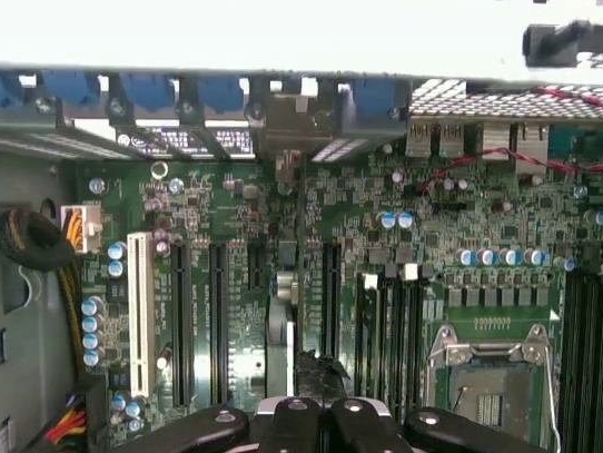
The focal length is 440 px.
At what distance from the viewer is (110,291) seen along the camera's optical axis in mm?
230

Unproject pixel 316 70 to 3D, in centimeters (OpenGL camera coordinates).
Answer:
(0.3, 3.1, -8.9)

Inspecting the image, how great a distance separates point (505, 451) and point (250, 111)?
105 mm

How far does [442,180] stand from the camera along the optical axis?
0.243 meters

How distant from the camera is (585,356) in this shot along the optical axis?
0.256m

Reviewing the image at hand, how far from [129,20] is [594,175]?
0.264 metres

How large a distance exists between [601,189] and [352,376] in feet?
0.591

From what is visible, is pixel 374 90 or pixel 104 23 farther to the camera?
pixel 374 90

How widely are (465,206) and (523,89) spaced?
0.440 ft

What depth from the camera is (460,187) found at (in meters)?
0.234

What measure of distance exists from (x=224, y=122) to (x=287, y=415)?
3.27 inches

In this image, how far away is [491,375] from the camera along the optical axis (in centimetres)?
25.2

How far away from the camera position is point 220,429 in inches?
3.71

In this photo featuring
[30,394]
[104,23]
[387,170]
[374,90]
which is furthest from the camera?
[387,170]

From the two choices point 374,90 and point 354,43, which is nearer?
point 354,43

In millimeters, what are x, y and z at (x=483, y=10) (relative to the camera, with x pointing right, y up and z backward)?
(38, 45, -91)

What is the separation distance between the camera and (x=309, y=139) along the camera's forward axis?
13.6 cm

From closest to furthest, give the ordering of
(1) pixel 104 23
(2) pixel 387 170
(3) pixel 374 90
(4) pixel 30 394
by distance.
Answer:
(1) pixel 104 23 → (3) pixel 374 90 → (4) pixel 30 394 → (2) pixel 387 170

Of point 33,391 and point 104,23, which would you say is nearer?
point 104,23

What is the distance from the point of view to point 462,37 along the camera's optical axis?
91 mm

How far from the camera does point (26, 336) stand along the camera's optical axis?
0.193 metres

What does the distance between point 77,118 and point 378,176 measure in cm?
15.8

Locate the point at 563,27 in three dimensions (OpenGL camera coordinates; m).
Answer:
(0.053, 0.040, -0.088)
